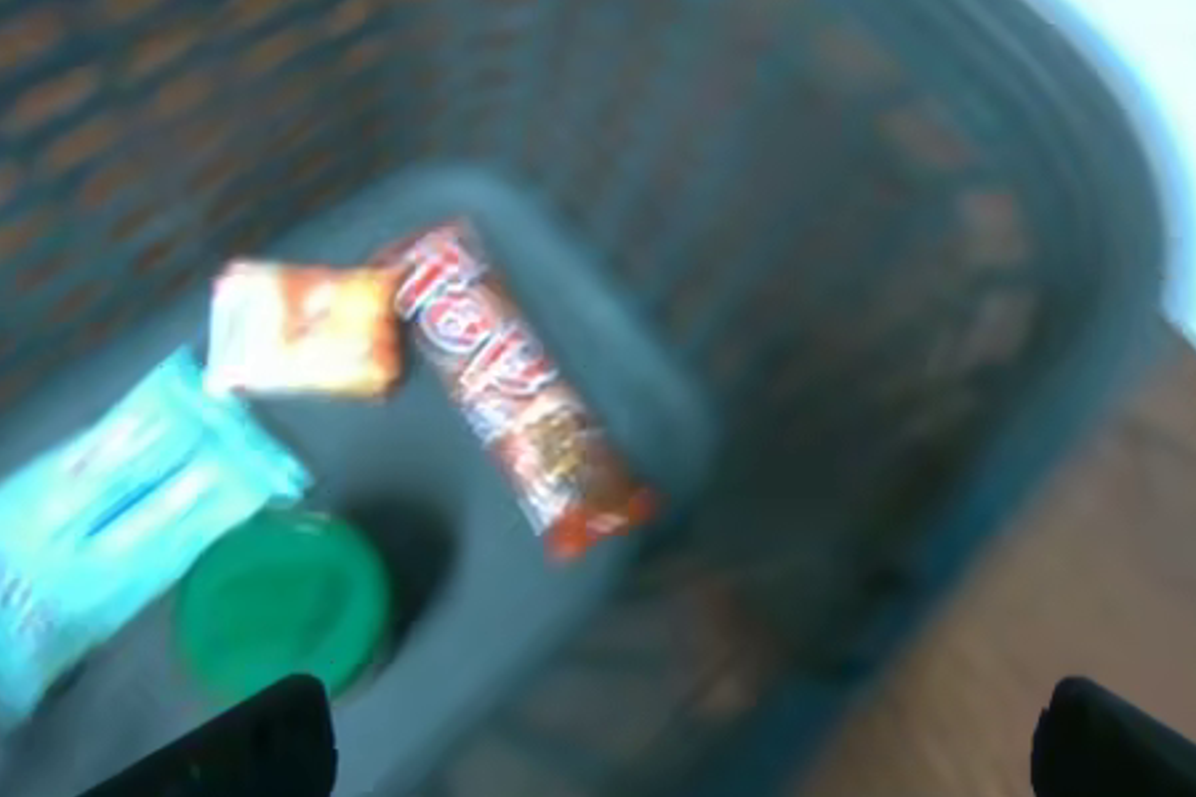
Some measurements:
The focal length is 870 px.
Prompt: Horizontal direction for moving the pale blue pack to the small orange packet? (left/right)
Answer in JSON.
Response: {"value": "right"}

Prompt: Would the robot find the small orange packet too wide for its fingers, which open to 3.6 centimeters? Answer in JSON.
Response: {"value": true}

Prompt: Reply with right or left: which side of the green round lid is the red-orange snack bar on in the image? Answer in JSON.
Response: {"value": "right"}

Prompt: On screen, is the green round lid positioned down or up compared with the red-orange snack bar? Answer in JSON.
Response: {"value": "down"}

